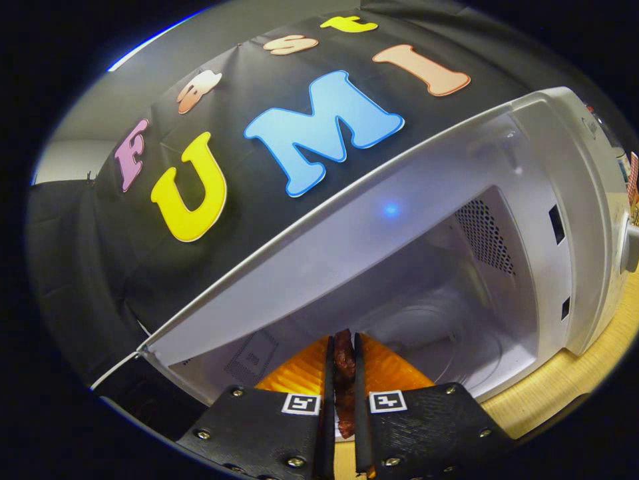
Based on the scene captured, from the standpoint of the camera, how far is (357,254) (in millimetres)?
81

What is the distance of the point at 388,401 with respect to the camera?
0.055 m

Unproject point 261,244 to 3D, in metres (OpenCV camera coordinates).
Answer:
(-0.147, 0.012, 0.542)

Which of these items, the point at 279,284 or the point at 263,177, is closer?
the point at 279,284

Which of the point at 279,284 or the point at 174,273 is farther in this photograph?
the point at 174,273

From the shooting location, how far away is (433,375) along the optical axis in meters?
0.157

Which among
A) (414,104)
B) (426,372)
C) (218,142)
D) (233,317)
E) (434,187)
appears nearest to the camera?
(434,187)

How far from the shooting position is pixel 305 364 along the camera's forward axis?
9.7cm

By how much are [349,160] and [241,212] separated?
1.014 ft

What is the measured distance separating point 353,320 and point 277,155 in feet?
1.524

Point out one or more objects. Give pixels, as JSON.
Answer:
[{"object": "round control knob", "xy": [630, 245]}, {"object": "light wooden tabletop", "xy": [612, 334]}, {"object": "glass turntable", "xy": [444, 334]}, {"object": "white microwave", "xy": [578, 199]}]

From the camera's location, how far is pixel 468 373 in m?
0.130

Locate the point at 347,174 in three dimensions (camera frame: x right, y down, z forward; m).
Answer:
(0.062, -0.175, 0.481)

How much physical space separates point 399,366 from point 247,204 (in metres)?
0.538

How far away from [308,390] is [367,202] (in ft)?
0.303

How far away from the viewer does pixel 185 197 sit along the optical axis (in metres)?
0.574

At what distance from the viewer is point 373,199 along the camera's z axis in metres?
0.076

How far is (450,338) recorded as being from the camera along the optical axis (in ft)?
0.604
